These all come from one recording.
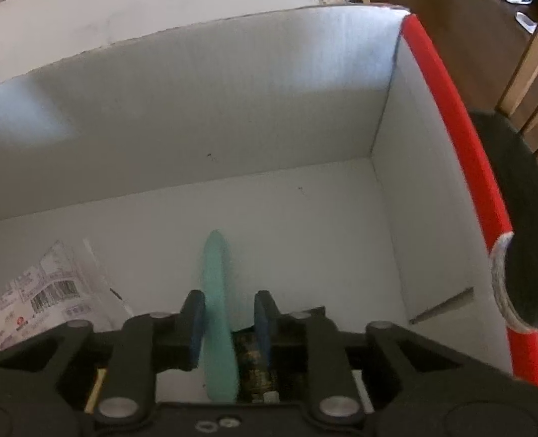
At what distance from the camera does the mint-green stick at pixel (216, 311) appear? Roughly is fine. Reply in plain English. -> It's about 17 cm away.
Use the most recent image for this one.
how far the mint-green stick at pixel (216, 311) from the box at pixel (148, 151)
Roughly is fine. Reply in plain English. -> My estimate is 9 cm.
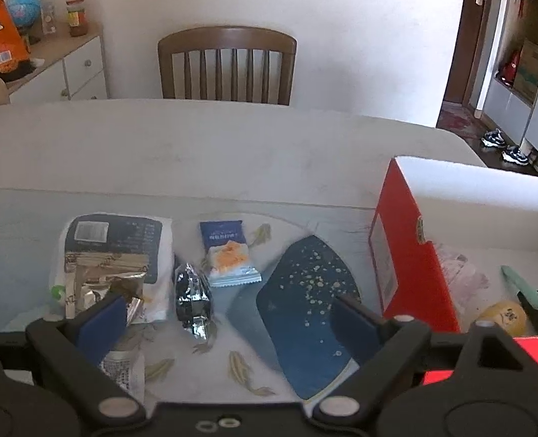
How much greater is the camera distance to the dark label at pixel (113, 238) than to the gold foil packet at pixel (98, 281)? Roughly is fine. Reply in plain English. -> Around 4 cm deeper.
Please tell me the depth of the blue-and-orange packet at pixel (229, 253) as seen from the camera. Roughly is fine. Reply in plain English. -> Approximately 37 cm.
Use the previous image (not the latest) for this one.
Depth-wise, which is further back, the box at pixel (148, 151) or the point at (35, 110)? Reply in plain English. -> The box at pixel (148, 151) is deeper.
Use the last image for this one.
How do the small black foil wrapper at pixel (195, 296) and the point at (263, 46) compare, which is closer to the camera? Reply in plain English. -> The small black foil wrapper at pixel (195, 296) is closer to the camera.
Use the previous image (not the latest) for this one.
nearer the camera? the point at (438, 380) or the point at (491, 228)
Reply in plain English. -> The point at (438, 380), I think.
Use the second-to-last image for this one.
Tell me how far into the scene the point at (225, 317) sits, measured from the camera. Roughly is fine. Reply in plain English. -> Estimated at 17 cm.
